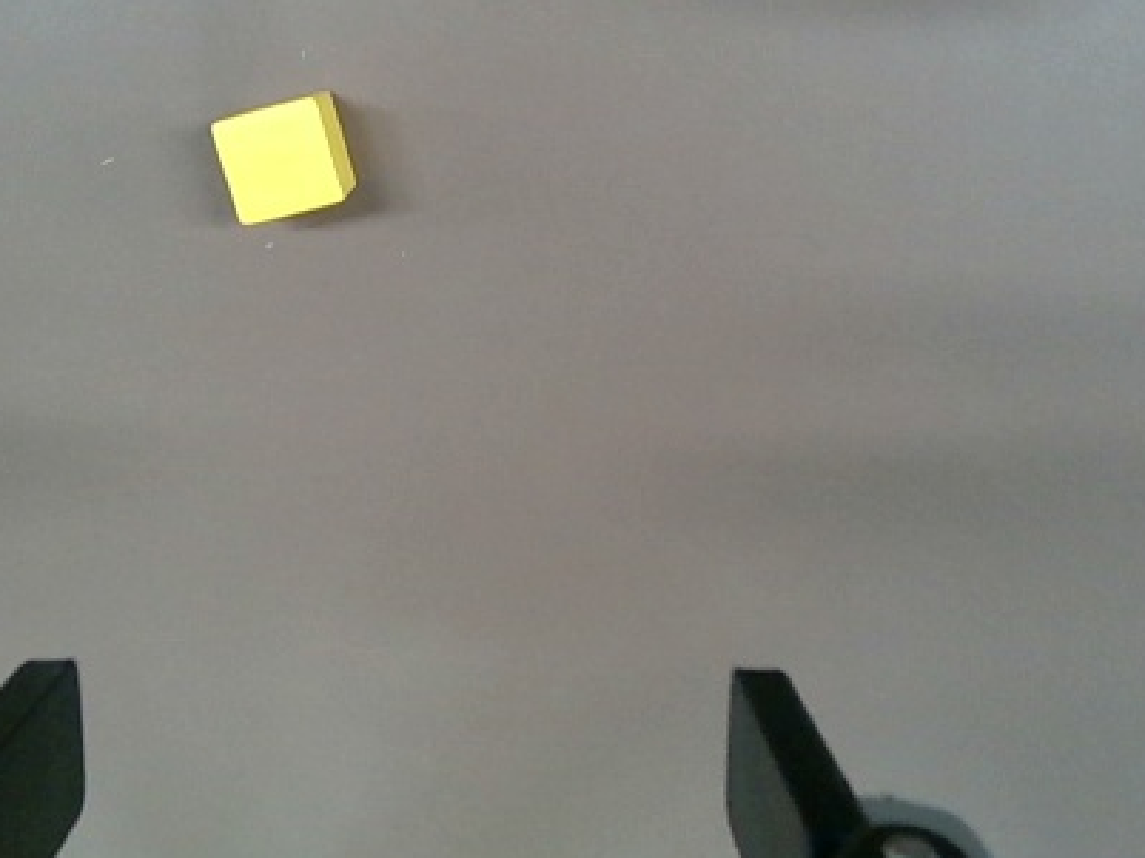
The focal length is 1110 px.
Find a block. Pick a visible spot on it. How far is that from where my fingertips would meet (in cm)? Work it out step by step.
Where the fingertips would meet: pixel (416, 696), depth ≈ 16.4 cm
Block: pixel (286, 161), depth ≈ 49.6 cm
Ahead = object depth − fingertip depth = 49.6 − 16.4 = 33.2 cm
Right of the fingertips ≈ -8.0 cm
Down from the fingertips ≈ -12.0 cm
Straight-line distance = √(ahead² + right² + down²) = √(33.2² + (-8.0)² + (-12.0)²) = 36.2 cm
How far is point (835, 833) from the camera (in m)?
0.113
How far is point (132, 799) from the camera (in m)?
0.628
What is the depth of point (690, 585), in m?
0.589
